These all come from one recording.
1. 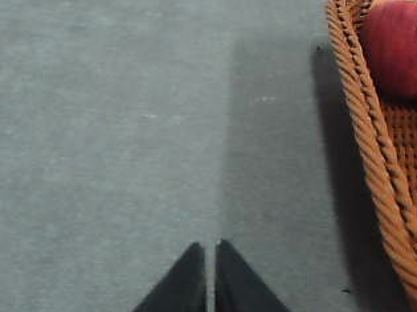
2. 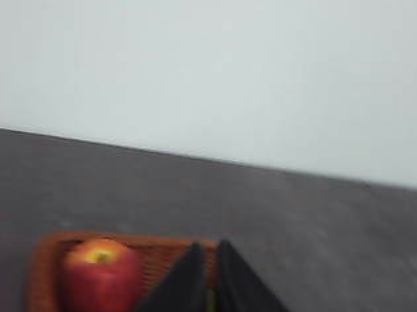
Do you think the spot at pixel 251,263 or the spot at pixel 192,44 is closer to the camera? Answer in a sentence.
Of the spot at pixel 251,263 and the spot at pixel 192,44, the one in front from the camera's view is the spot at pixel 251,263.
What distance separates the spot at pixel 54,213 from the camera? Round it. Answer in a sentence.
The depth of the spot at pixel 54,213 is 0.67 m.
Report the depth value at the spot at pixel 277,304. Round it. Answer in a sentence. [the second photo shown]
The camera depth at the spot at pixel 277,304 is 0.10 m.
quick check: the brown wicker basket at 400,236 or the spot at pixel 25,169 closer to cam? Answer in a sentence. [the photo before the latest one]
Looking at the brown wicker basket at 400,236 and the spot at pixel 25,169, what sits nearer the lens is the brown wicker basket at 400,236.
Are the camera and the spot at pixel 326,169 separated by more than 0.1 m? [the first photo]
Yes.
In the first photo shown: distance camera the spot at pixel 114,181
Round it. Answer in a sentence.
The camera sees the spot at pixel 114,181 at a depth of 0.32 m.
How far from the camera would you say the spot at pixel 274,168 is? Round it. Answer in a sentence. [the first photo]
The picture puts the spot at pixel 274,168 at a depth of 0.34 m.
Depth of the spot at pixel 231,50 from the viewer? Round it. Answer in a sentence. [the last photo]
The distance from the camera to the spot at pixel 231,50 is 0.82 m.
